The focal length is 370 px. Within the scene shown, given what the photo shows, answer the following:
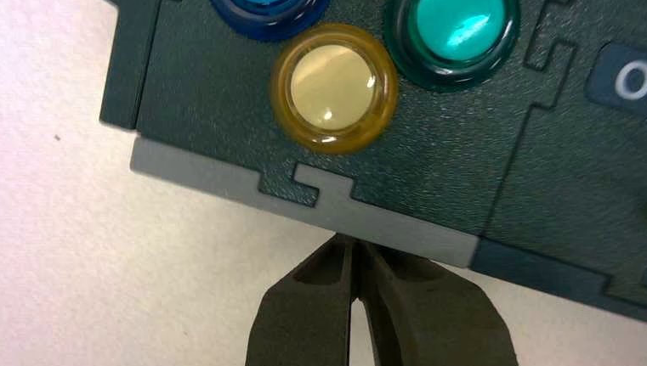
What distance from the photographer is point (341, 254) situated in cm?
10.8

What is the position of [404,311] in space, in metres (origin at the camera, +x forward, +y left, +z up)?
(0.077, -0.017, -0.027)

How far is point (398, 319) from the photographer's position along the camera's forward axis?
80 millimetres

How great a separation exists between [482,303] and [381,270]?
0.091 ft

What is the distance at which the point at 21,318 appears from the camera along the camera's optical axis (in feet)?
0.658

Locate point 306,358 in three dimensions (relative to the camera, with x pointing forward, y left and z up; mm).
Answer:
(69, 3, -33)

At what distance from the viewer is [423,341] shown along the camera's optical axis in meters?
0.070

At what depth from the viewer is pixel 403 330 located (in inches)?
2.98

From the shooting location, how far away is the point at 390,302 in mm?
87

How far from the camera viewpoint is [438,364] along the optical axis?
69 mm

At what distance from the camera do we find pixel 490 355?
0.227 ft

